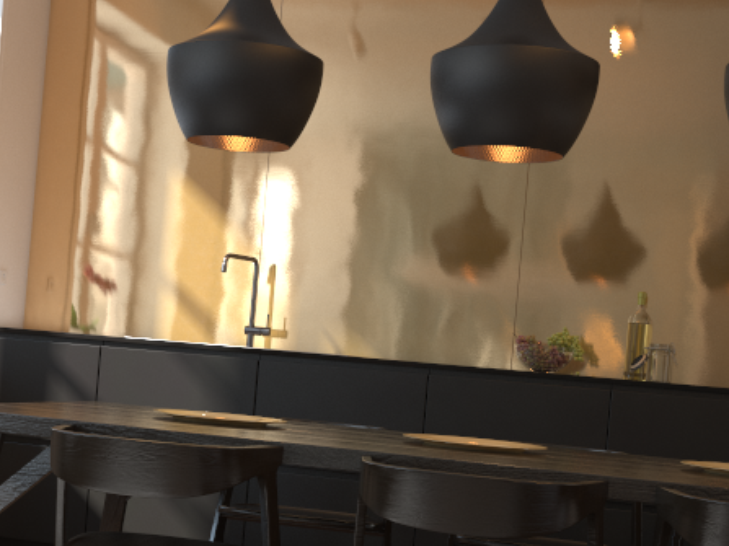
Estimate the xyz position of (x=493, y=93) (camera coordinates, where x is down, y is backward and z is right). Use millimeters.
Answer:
(-420, -3482, 299)

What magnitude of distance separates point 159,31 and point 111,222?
33.2 inches

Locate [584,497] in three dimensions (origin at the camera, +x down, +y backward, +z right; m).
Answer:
(0.44, -2.83, 0.42)

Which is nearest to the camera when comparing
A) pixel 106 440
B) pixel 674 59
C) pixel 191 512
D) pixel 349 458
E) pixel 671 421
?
pixel 106 440

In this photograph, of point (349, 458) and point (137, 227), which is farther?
point (137, 227)

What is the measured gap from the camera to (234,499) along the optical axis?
5264mm

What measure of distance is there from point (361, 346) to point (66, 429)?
2884 mm

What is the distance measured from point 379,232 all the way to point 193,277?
82 cm

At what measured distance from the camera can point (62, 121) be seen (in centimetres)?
629

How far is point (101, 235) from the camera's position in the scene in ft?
20.4

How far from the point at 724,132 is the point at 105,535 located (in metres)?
3.30

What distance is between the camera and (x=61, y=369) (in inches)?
214

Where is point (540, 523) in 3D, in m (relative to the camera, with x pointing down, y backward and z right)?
(0.48, -2.75, 0.33)

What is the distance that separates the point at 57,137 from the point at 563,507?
4.05m

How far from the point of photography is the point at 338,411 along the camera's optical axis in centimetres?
521

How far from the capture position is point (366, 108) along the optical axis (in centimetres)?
601

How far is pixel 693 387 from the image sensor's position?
4.96 meters

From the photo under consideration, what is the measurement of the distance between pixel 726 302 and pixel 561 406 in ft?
3.21

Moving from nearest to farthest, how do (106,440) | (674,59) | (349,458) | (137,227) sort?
1. (106,440)
2. (349,458)
3. (674,59)
4. (137,227)

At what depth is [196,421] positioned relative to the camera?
3.65 metres

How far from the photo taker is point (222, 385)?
5.31m

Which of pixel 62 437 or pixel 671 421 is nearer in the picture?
pixel 62 437

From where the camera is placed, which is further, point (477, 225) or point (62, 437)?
point (477, 225)
